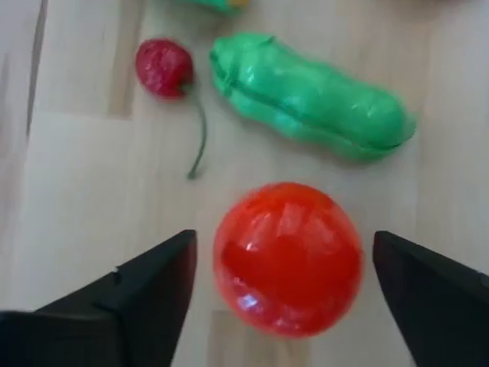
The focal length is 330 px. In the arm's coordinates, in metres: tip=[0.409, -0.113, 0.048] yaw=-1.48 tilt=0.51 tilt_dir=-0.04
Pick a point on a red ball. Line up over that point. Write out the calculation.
Red ball: at (288, 255)
Spot straight below the gripper: (287, 244)
Offset right in the picture ≈ 0.000 m
Offset up in the picture ≈ -0.003 m
Picture right, in the arm's axes = (cos(yaw), sin(yaw)) = (cos(-1.48), sin(-1.48)) = (0.091, -0.996)
Picture up, in the arm's axes = (-sin(yaw), cos(yaw)) = (0.996, 0.091)
Move = offset right × picture right + offset up × picture up = 0.000 × (0.091, -0.996) + (-0.003) × (0.996, 0.091) = (-0.003, 0.000) m
New position = tip + move = (0.409, -0.113) + (-0.003, 0.000) = (0.406, -0.113) m
Distance to move = √((-0.003)² + 0.000²) = 0.003 m
Lined up before moving (within 0.02 m)? 0.003 < 0.02, so yes
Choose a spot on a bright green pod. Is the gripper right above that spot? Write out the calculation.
Bright green pod: at (286, 91)
Spot straight below the gripper: (287, 244)
Offset right in the picture ≈ 0.002 m
Offset up in the picture ≈ 0.057 m
Picture right, in the arm's axes = (cos(yaw), sin(yaw)) = (cos(-1.48), sin(-1.48)) = (0.091, -0.996)
Picture up, in the arm's axes = (-sin(yaw), cos(yaw)) = (0.996, 0.091)
Move = offset right × picture right + offset up × picture up = 0.002 × (0.091, -0.996) + 0.057 × (0.996, 0.091) = (0.057, 0.003) m
New position = tip + move = (0.409, -0.113) + (0.057, 0.003) = (0.466, -0.110) m
Distance to move = √(0.057² + 0.003²) = 0.057 m
Lined up (within 0.02 m)? 0.057 ≥ 0.02, so no
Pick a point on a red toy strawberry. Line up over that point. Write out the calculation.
Red toy strawberry: at (164, 60)
Spot straight below the gripper: (287, 244)
Offset right in the picture ≈ -0.046 m
Offset up in the picture ≈ 0.073 m
Picture right, in the arm's axes = (cos(yaw), sin(yaw)) = (cos(-1.48), sin(-1.48)) = (0.091, -0.996)
Picture up, in the arm's axes = (-sin(yaw), cos(yaw)) = (0.996, 0.091)
Move = offset right × picture right + offset up × picture up = -0.046 × (0.091, -0.996) + 0.073 × (0.996, 0.091) = (0.069, 0.052) m
New position = tip + move = (0.409, -0.113) + (0.069, 0.052) = (0.478, -0.061) m
Distance to move = √(0.069² + 0.052²) = 0.086 m
Lined up before moving (within 0.02 m)? 0.086 ≥ 0.02, so no
